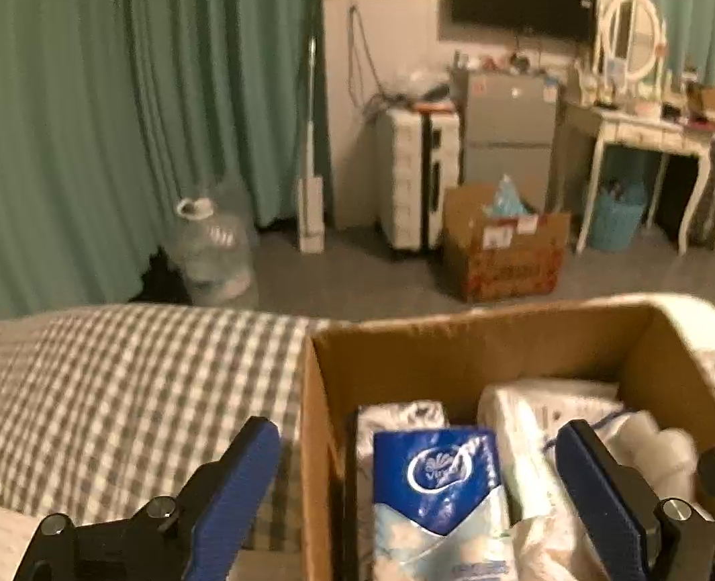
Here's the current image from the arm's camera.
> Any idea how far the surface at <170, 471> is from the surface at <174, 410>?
The 3D distance between the surface at <170, 471> and the surface at <174, 410> comes to 0.05 metres.
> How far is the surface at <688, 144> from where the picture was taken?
The surface at <688, 144> lies at roughly 1.40 metres from the camera.
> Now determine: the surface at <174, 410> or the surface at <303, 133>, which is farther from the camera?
Checking the surface at <174, 410> against the surface at <303, 133>, the farther from the camera turns out to be the surface at <303, 133>.
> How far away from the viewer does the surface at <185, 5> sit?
Along the camera's viewing axis, the surface at <185, 5> is 1.46 metres out.
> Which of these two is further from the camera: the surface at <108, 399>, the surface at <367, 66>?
Of the surface at <108, 399> and the surface at <367, 66>, the one farther from the camera is the surface at <367, 66>.
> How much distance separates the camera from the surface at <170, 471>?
Relative to the camera, the surface at <170, 471> sits at a depth of 0.25 metres.
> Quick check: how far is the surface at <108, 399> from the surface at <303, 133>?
The direct distance between the surface at <108, 399> and the surface at <303, 133> works out to 1.75 metres.
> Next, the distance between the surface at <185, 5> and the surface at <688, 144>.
The direct distance between the surface at <185, 5> and the surface at <688, 144> works out to 2.43 metres.
